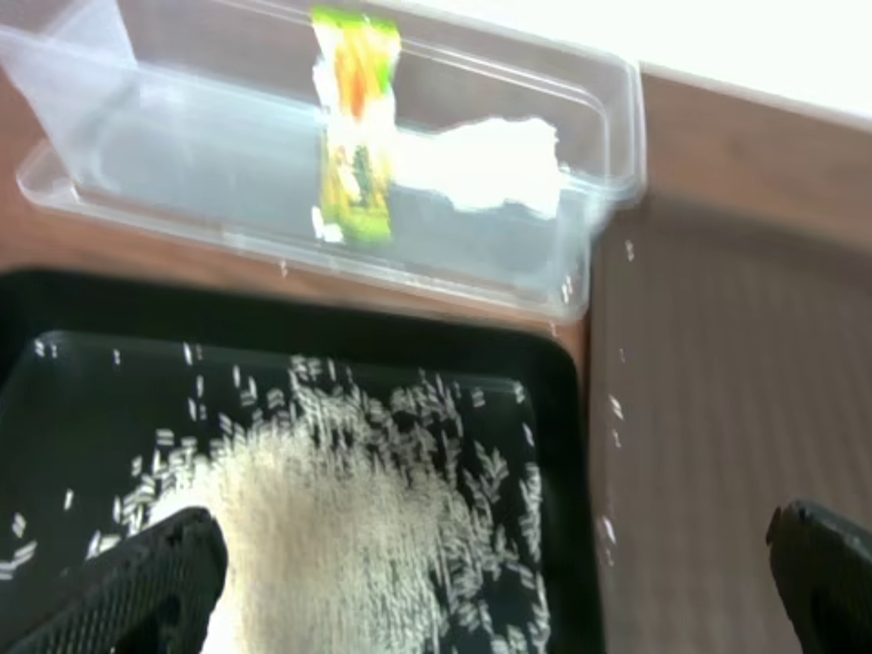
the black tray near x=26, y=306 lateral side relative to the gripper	left
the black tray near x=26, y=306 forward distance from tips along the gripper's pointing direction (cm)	17.1
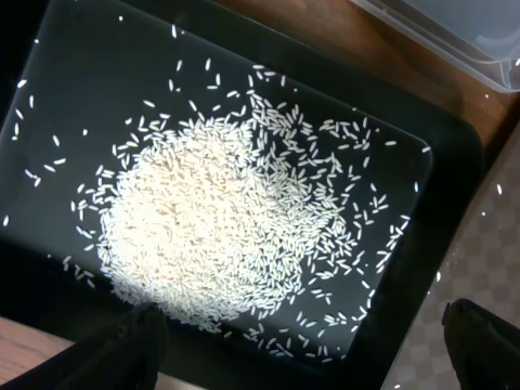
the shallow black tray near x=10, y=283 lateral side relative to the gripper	left
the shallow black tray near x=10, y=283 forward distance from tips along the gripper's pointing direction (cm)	8.6
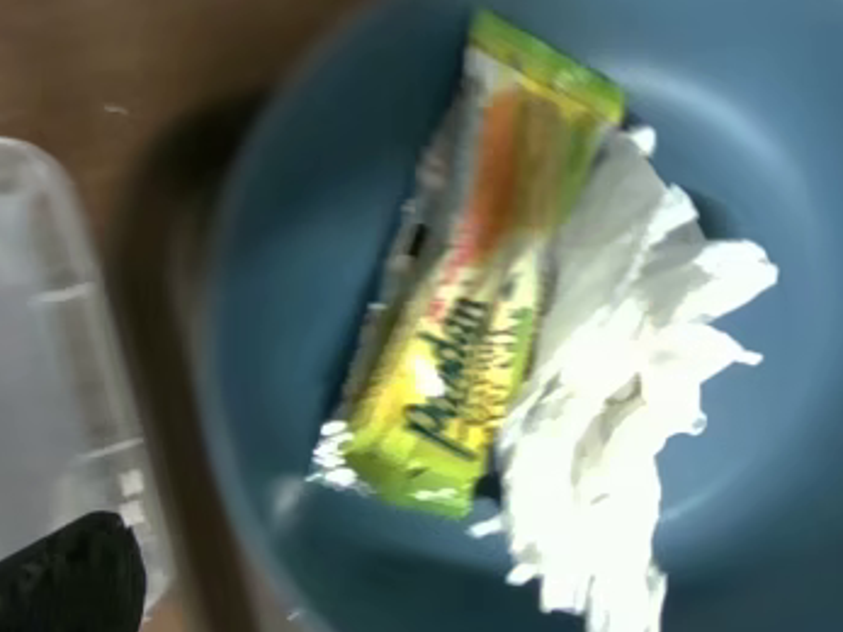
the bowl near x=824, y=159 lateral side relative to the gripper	right
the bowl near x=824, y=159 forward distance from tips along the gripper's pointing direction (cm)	14.5
